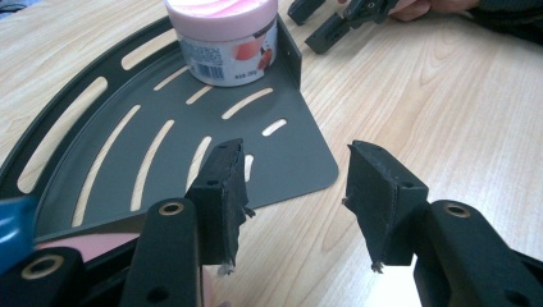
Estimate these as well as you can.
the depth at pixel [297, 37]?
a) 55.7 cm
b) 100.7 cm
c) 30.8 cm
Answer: c)
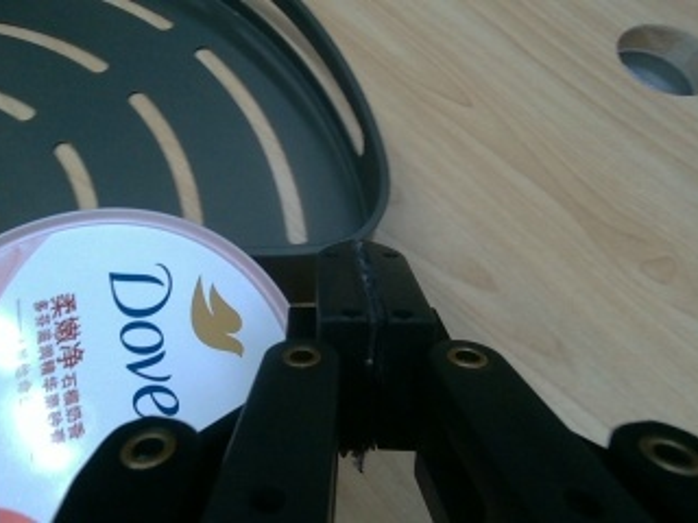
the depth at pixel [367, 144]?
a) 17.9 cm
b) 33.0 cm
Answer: a)
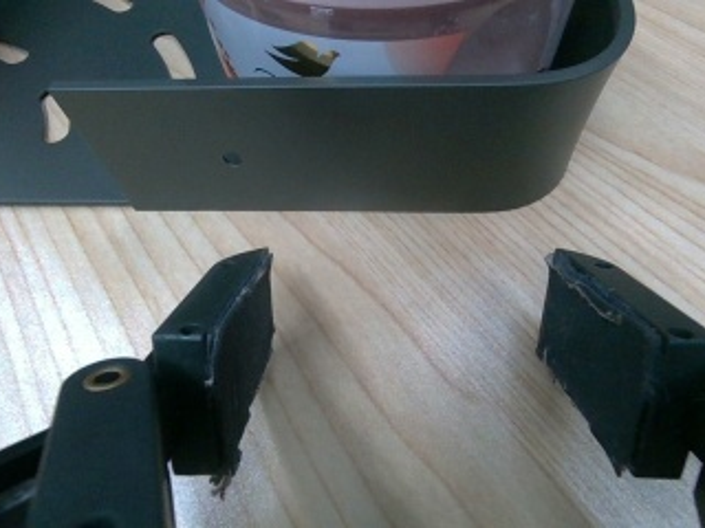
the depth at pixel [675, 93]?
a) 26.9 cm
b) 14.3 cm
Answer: b)
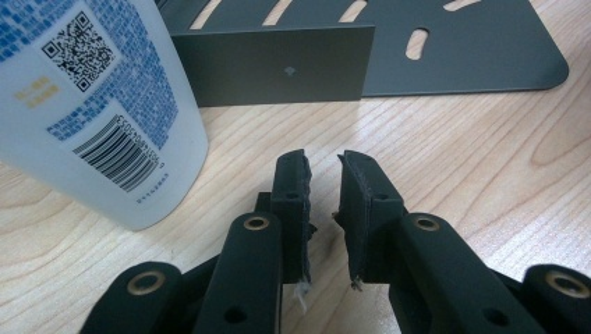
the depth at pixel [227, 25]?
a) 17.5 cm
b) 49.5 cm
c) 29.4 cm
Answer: a)
